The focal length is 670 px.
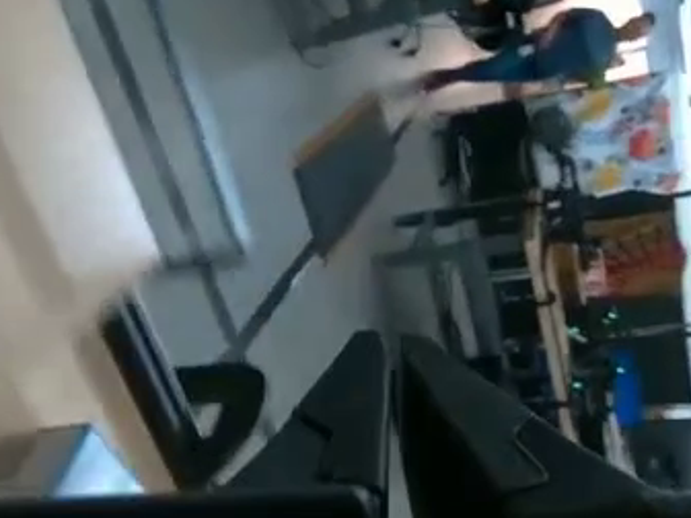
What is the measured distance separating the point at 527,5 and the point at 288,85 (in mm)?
1219

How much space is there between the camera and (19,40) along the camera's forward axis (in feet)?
0.586

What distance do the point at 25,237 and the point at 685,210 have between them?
4.422 m

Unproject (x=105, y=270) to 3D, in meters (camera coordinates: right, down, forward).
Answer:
(-0.072, 0.003, 0.198)

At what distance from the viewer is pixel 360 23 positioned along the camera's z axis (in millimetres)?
3038

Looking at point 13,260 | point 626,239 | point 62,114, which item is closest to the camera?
point 13,260

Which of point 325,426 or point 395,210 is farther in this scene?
point 395,210

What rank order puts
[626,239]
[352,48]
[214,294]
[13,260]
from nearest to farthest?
[13,260] → [214,294] → [352,48] → [626,239]

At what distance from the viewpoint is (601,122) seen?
3.938 m

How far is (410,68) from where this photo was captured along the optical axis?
14.568 feet

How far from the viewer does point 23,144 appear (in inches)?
6.90

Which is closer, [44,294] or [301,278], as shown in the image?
[44,294]

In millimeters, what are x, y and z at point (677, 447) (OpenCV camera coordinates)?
(2081, 1179, 4163)

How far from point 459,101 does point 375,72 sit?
2.983 ft

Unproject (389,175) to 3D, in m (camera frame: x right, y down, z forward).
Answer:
(0.250, -0.473, 3.761)

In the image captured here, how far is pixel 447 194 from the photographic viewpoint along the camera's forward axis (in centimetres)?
485.2

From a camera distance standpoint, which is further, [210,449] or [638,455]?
[638,455]

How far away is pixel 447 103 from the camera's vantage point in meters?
4.540

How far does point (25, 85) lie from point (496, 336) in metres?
3.879

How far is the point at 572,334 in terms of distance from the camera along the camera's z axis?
4.034m

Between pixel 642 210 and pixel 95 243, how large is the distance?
4242 millimetres

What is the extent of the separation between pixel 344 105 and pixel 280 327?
1348mm

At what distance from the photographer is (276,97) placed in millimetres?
2593
